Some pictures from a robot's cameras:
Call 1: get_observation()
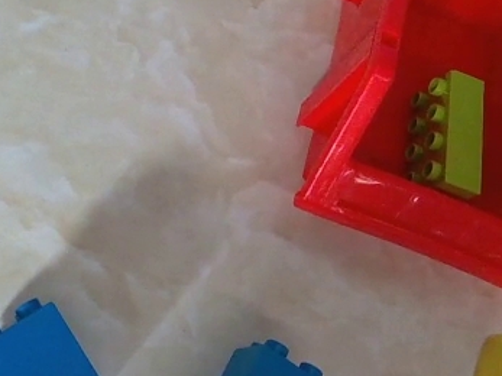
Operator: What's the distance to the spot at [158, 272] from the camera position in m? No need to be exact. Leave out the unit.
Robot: 0.24
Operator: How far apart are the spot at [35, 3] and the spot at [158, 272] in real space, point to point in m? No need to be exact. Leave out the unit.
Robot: 0.14
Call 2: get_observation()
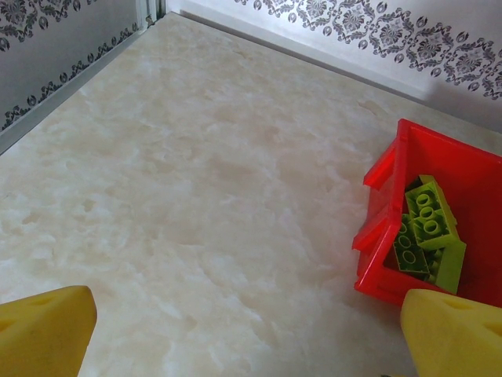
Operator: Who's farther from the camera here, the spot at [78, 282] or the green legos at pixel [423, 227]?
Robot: green legos at pixel [423, 227]
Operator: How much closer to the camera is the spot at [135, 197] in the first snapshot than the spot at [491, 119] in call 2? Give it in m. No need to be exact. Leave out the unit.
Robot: 0.24
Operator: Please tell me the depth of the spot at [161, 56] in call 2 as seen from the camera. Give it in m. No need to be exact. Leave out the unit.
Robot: 0.45
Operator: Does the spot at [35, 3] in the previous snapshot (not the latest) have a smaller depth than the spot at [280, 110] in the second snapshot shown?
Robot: Yes
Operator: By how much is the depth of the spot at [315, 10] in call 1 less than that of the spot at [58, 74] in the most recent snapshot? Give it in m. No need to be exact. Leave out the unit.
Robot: 0.11
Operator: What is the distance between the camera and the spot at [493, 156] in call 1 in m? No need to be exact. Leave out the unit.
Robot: 0.32
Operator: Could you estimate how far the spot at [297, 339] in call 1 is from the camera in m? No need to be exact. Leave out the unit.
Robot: 0.26
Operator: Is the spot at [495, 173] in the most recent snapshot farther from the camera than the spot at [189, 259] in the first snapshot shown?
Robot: Yes
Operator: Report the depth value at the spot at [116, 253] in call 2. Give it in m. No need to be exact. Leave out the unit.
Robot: 0.27
